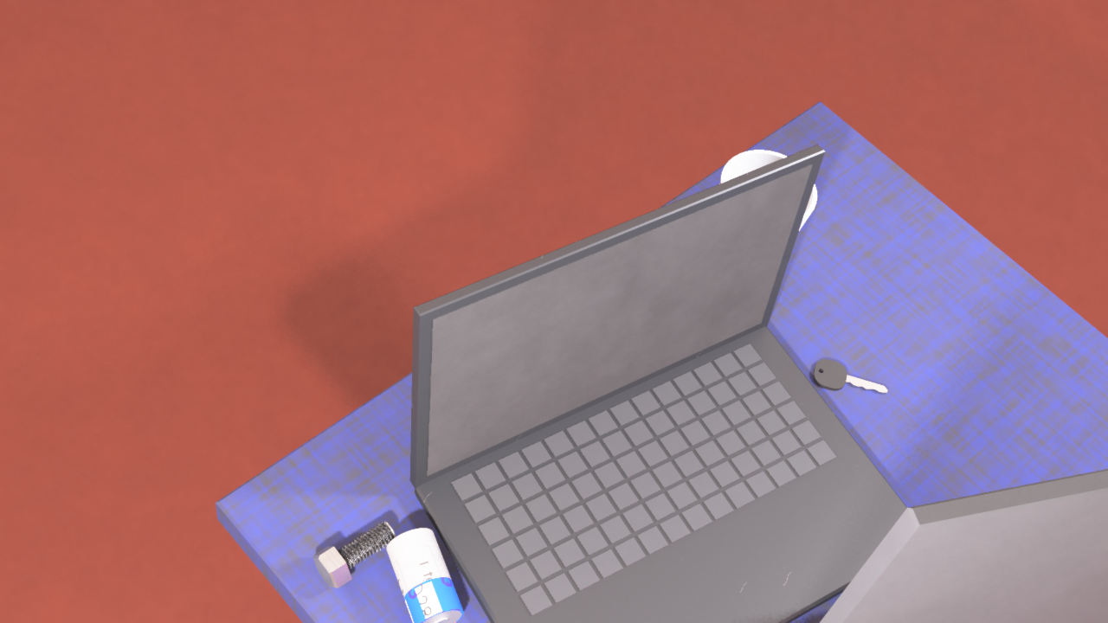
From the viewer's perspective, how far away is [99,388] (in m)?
1.705

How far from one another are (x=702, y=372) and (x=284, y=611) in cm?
73.3

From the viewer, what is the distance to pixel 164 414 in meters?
1.697

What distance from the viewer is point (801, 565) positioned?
3.184 feet

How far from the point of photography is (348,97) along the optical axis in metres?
2.033

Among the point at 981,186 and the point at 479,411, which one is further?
the point at 981,186

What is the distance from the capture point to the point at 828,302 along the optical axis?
3.682 ft

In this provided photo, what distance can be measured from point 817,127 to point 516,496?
1.545ft

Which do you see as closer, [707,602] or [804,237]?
[707,602]

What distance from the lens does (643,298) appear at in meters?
0.948

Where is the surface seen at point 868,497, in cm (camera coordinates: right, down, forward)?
(22.8, 13.5, 101.0)

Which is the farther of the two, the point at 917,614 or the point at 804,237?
the point at 804,237

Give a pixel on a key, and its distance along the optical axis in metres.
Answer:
[840, 376], 1.078 metres

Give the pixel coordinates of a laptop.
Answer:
(642, 426)

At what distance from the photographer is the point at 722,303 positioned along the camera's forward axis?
3.335ft

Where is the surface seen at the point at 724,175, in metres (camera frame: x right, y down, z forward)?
(0.128, -0.102, 1.045)

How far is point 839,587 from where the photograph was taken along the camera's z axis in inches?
37.99

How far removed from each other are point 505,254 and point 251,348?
0.370 m

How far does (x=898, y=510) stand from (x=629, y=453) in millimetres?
199
